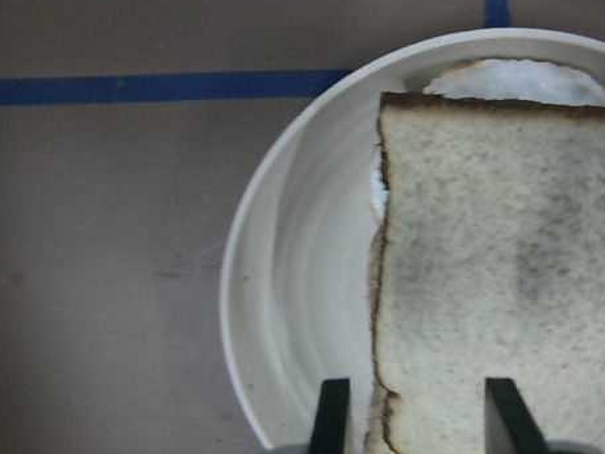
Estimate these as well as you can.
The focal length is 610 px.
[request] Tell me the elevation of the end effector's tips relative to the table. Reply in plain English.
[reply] To bring its tips level with the table, the hand must descend 8.4 cm.
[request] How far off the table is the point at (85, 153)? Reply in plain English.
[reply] Measured up from the table, the point at (85, 153) is at 0.0 cm.
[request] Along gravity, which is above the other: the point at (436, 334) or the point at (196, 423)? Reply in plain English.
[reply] Of the point at (436, 334) and the point at (196, 423), the point at (436, 334) is higher.
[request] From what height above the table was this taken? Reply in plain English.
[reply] The lens's height over the table is 23.0 cm.
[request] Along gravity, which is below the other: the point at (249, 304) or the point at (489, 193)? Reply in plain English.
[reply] The one that's lower is the point at (249, 304).
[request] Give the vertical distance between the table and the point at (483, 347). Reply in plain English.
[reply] Relative to the table, the height of the point at (483, 347) is 4.2 cm.
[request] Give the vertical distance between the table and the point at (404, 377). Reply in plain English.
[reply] Measured up from the table, the point at (404, 377) is at 3.6 cm.
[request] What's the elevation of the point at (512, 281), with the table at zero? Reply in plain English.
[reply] The point at (512, 281) is 4.5 cm above the table.
